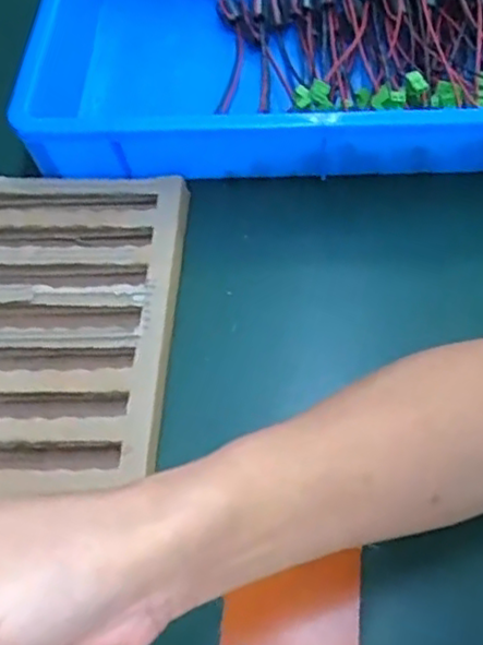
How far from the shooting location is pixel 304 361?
50.0cm

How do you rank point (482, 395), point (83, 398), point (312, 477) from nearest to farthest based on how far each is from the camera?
point (312, 477)
point (482, 395)
point (83, 398)

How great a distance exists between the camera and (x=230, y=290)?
1.669ft

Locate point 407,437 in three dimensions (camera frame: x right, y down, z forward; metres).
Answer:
(0.076, 0.052, 0.333)

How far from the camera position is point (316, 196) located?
54.0 cm

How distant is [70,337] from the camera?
475 mm

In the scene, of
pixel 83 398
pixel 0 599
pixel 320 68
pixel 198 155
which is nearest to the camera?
pixel 0 599

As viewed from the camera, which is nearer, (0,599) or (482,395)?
(0,599)

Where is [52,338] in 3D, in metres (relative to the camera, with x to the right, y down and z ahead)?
(-0.119, 0.009, 0.477)

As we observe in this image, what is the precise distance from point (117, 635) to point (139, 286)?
24.7 centimetres

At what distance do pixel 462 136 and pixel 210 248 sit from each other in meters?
0.20

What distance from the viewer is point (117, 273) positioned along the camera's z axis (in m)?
0.50

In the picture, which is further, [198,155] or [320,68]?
[320,68]

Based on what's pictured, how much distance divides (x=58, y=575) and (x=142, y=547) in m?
0.03

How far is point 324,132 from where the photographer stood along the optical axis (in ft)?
1.58

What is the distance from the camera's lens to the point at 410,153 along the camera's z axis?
512 millimetres

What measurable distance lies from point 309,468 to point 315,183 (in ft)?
0.93

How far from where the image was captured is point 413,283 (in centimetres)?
52.0

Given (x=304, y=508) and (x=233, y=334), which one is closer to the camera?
(x=304, y=508)

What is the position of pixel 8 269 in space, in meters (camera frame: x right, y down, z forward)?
(-0.157, -0.037, 0.507)

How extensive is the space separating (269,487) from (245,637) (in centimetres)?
13.4

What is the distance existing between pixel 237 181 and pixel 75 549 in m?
0.34

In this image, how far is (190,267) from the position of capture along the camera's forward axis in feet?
1.68
